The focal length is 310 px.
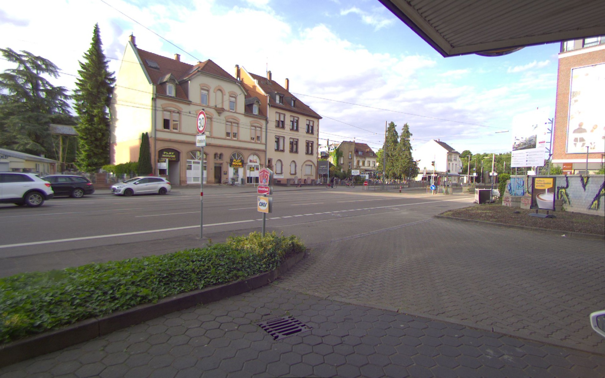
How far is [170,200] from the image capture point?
18037 mm

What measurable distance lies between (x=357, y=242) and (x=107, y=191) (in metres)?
23.6

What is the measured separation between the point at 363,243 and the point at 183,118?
32.4 meters

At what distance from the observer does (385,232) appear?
31.9 ft

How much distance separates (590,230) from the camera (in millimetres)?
8526

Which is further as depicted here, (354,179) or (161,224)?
(354,179)

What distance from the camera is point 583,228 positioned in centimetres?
880

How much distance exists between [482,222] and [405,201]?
11079 mm

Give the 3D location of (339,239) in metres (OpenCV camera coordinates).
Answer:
(0.97, 1.30, 8.73)

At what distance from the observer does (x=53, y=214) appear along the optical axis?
1157 centimetres

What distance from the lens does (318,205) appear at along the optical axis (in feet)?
59.1

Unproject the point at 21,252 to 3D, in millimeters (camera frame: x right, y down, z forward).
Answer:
(-6195, 1290, 6779)

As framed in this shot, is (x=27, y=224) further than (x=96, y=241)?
Yes

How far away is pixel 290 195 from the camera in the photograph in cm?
2451

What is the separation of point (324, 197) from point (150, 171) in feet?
61.1

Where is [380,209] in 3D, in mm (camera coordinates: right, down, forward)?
(4171, 968, 17140)

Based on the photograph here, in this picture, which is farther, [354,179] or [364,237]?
[354,179]

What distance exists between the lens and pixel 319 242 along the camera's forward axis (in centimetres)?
823

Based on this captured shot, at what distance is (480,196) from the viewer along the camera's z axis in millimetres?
23293

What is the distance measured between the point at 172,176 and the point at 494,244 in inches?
1382

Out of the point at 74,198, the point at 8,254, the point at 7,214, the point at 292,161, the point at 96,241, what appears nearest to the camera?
the point at 8,254

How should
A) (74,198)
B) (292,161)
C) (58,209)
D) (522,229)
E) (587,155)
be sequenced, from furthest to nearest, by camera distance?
(292,161), (587,155), (74,198), (58,209), (522,229)

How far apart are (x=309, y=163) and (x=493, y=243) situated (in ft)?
150
